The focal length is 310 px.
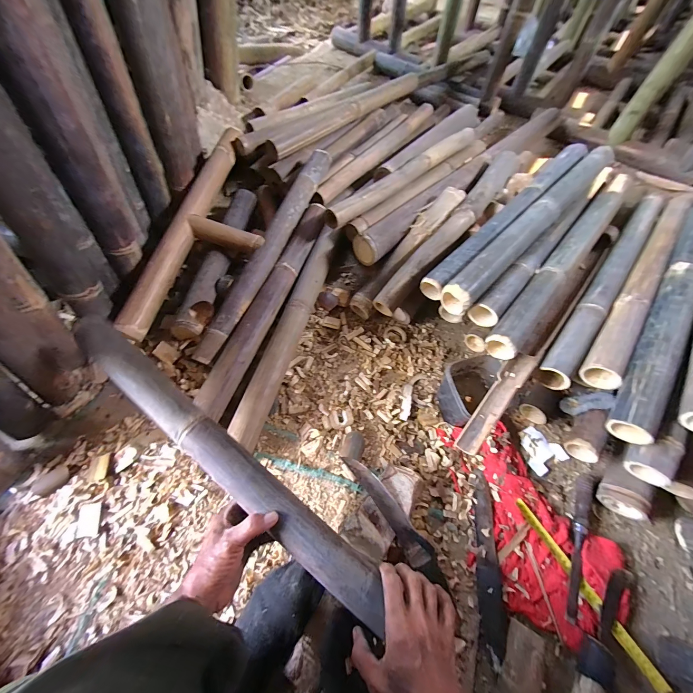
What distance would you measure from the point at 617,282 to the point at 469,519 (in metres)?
0.572

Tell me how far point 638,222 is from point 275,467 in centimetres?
100.2

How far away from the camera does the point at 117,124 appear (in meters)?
0.654

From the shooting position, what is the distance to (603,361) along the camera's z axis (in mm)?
523

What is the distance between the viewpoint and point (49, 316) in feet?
1.935

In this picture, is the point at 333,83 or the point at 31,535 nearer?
the point at 31,535

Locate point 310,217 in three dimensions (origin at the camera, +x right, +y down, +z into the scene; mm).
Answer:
(-98, -348, 830)

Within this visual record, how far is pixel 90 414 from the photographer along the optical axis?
622mm

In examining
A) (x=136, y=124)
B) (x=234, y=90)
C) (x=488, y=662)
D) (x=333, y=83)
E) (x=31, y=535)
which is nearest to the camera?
(x=488, y=662)

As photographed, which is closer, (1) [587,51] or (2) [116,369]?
(2) [116,369]

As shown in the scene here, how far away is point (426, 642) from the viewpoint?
0.347 metres

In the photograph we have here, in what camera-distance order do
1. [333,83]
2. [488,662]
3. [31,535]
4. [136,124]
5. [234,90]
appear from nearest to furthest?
[488,662] < [31,535] < [136,124] < [234,90] < [333,83]

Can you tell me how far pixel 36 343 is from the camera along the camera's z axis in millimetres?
576

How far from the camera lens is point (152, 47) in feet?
2.036

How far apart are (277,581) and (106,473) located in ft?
1.197

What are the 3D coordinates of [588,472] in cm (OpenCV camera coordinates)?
(47.9, 25.0, 60.8)

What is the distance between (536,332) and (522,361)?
0.283 feet

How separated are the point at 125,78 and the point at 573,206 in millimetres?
1016

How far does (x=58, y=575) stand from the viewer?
49.5 cm

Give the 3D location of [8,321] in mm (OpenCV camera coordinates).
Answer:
(-567, -41, 515)

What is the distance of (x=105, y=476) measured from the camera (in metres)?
0.559

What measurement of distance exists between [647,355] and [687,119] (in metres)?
1.375

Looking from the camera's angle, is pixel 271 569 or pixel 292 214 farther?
pixel 292 214
